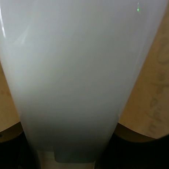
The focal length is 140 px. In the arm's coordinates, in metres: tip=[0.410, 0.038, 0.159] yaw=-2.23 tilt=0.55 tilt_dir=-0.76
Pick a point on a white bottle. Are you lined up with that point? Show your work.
White bottle: pixel (71, 80)
Going straight down, the gripper lands at: (67, 107)
Offset right in the picture ~ -0.001 m
Offset up in the picture ~ 0.052 m
Picture right, in the arm's axes = (cos(yaw), sin(yaw)) = (cos(-2.23), sin(-2.23)) = (-0.612, -0.790)
Picture up, in the arm's axes = (-sin(yaw), cos(yaw)) = (0.790, -0.612)
Move = offset right * picture right + offset up * picture up = -0.001 * (-0.612, -0.790) + 0.052 * (0.790, -0.612) = (0.042, -0.031) m
Target = tip + move = (0.410, 0.038) + (0.042, -0.031) = (0.452, 0.007) m
Length of the move = sqrt(0.042**2 + (-0.031)**2) = 0.052 m
Lined up (within 0.02 m)? 0.052 >= 0.02, so no
